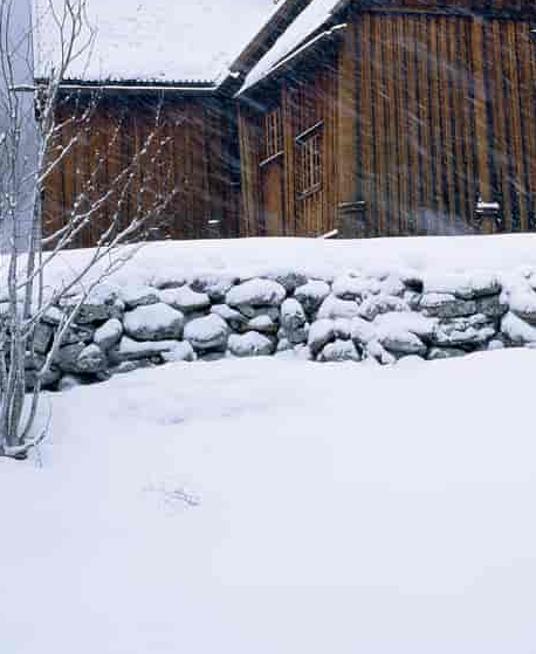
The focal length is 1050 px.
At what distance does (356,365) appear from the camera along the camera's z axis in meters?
6.53

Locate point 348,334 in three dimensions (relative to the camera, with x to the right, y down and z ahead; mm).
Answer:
(511, 43, 6750)

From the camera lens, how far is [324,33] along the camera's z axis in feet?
42.0

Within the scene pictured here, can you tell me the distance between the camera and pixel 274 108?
53.1 feet

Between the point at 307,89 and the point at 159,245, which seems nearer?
the point at 159,245

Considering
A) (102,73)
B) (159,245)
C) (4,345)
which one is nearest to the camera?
(4,345)

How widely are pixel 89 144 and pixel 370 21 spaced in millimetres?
6353

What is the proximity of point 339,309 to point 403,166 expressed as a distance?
6.35 metres

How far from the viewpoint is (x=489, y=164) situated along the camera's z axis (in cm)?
1308

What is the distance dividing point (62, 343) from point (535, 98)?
870 centimetres

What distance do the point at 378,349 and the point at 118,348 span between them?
163 centimetres

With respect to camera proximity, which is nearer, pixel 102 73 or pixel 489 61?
pixel 489 61

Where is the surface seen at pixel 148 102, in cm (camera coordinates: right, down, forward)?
(-204, -379, 1762)

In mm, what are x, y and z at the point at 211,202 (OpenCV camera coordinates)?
(-992, -2151, 18260)

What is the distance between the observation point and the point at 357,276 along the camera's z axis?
6966 millimetres

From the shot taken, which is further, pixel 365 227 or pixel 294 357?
pixel 365 227

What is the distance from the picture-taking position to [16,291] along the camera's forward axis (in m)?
6.12

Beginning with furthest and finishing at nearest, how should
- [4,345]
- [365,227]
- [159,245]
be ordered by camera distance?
1. [365,227]
2. [159,245]
3. [4,345]

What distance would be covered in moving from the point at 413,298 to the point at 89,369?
2116mm

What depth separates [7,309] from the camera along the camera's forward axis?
623 centimetres

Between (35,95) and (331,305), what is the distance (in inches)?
89.4

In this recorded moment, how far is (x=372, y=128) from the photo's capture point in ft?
41.7

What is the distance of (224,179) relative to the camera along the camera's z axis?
18.2 m
